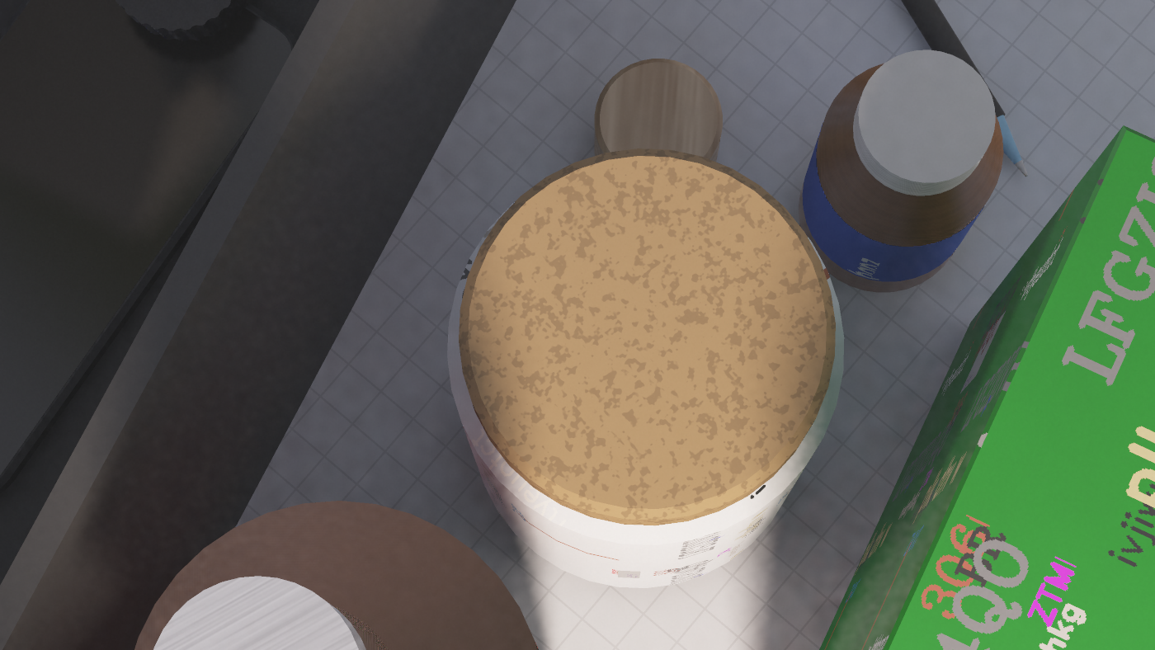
Taking depth into account, what's the distance between the cylinder at (658, 110) and the jar at (643, 364)? -> ~137 mm
how far is it the point at (606, 139) to the bottle at (901, 171) -> ~96 mm
I need the actual distance from the point at (555, 50) to the point at (312, 569), not the on-screen one. -> ~271 mm
Does the jar at (643, 364) fall at a range of less than 1000 mm from the camera? -> yes
Report the depth value at the bottle at (901, 171). -> ~597 mm
How far away does the point at (312, 569) sit from the point where this was shot? -> ~459 mm
the depth at the point at (606, 139)? -> ~668 mm
how far behind the point at (880, 88), depth-wise, is the point at (555, 50)? -> ~103 mm
